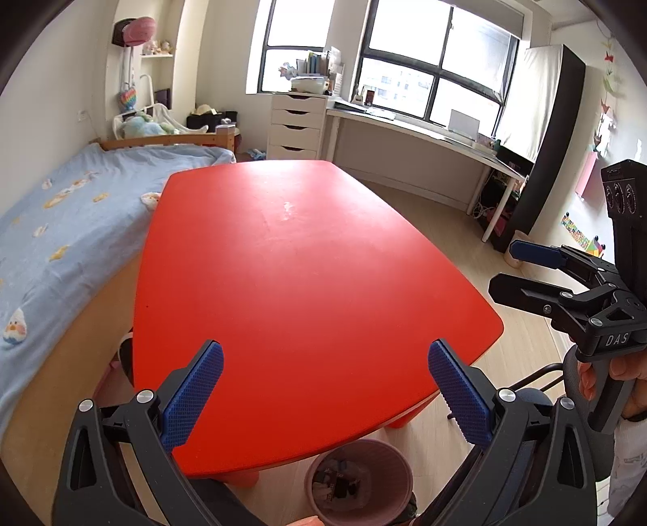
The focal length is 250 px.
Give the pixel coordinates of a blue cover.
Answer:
(53, 227)

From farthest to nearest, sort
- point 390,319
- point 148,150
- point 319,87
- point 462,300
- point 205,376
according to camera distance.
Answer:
point 319,87
point 148,150
point 462,300
point 390,319
point 205,376

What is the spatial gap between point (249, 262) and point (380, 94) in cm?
211.0

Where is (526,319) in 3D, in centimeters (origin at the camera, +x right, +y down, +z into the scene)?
(112.4, 25.5, 105.4)

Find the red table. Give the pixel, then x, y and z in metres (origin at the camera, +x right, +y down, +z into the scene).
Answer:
[307,275], at (-0.026, 0.002, 0.349)

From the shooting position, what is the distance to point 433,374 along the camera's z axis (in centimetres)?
10.1

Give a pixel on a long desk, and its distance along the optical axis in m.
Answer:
(407, 126), 1.339 m

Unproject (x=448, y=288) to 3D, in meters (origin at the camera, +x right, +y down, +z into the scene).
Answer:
(0.200, 0.023, 0.376)

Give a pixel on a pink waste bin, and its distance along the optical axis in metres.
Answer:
(358, 480), 0.471 metres

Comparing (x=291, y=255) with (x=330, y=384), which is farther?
(x=291, y=255)

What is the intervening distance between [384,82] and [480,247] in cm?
156.2

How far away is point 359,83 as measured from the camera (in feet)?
5.401

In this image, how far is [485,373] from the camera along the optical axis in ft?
2.572

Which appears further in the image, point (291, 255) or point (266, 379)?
point (291, 255)

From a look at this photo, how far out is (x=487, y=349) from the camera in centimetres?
29.2

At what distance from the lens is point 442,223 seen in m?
1.677

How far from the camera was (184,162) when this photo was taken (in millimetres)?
755

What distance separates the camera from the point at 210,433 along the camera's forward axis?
0.568ft

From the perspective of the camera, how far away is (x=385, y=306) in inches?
12.84

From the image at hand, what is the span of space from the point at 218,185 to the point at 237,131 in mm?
1713

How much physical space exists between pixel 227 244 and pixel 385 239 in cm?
28.1
